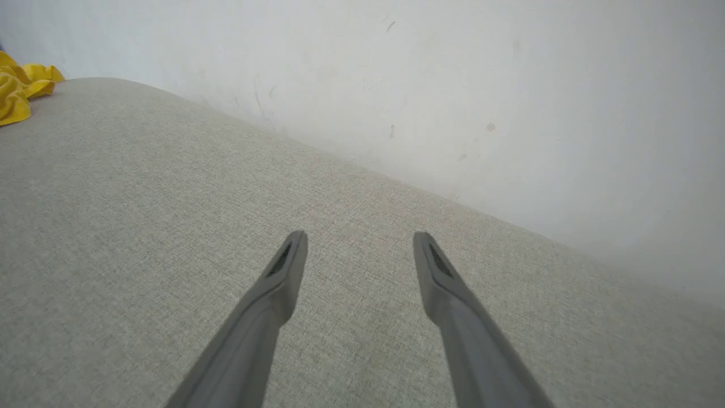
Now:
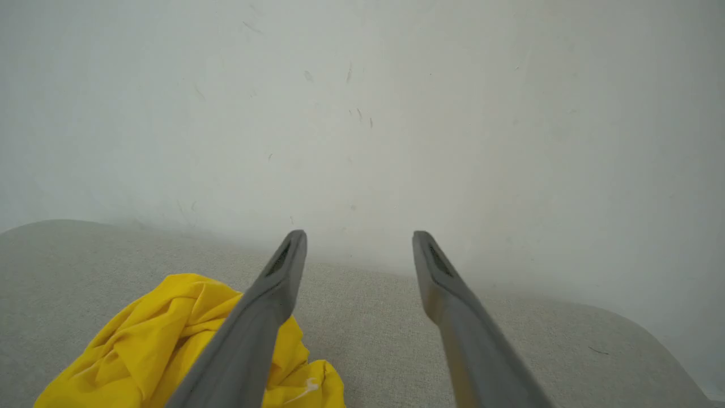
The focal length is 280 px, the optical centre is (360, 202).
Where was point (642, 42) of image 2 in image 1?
out of view
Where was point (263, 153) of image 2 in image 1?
[381, 21]
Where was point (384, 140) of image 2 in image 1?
[599, 15]
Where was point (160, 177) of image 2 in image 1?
[240, 46]
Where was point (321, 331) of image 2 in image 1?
hidden
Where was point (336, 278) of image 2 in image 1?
[465, 218]
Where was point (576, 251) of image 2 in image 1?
out of view
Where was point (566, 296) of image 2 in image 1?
out of view
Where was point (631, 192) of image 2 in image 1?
out of view
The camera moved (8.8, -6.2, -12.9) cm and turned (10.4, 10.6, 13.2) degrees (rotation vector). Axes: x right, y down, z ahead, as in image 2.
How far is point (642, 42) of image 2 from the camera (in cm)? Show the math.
In image 1: out of view, so can't triangulate
Estimated depth ≈ 30.1 cm
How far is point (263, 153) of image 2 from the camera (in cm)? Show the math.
In image 1: (381, 21)
Lens distortion: small
Without the rotation = (381, 21) rotated by (-10.4, -10.6, -13.2) degrees = (297, 89)
Shift in y = 89 − 153 = -64 px
Pixels from centre = 89 − 202 = -113 px
Depth = (focal length × move down − pixels from centre × move ahead) ÷ shift = (280 × (-6.2) − (-113) × (-12.9)) ÷ (-64) = (-1736 − 1457.7) ÷ (-64) = -3193.7 ÷ (-64) = 49.9 cm
